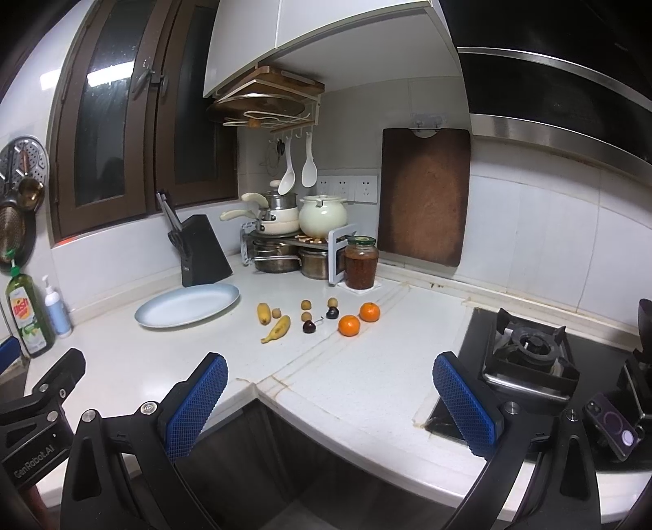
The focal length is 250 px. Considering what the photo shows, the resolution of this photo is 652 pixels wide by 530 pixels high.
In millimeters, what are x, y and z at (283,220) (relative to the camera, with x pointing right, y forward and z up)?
(-159, 833, 201)

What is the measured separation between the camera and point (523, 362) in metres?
0.34

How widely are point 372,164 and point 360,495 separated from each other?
88.1cm

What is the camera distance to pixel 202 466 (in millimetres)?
328

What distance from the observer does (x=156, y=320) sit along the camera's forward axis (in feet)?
1.78

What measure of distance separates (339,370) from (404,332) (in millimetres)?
190

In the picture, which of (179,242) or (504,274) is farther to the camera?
(179,242)

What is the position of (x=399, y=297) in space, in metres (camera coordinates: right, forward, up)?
(0.202, 0.703, -0.050)

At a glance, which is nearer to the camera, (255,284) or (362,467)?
(362,467)

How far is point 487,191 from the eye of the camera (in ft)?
1.82

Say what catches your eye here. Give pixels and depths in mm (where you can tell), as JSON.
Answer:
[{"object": "pale blue oval plate", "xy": [188, 305], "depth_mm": 633}, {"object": "jar", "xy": [361, 263], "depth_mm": 708}, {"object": "phone", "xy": [611, 426]}, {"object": "gas burner", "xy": [530, 351], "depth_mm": 366}]

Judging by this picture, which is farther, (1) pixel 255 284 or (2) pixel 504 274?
(1) pixel 255 284

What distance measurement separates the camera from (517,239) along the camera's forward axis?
1.772ft

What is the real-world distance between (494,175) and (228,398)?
0.79 m

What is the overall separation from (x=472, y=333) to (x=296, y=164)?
2.515 feet

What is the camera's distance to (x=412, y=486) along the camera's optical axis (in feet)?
0.72

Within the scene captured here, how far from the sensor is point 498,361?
13.61 inches

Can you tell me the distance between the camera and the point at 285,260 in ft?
2.83
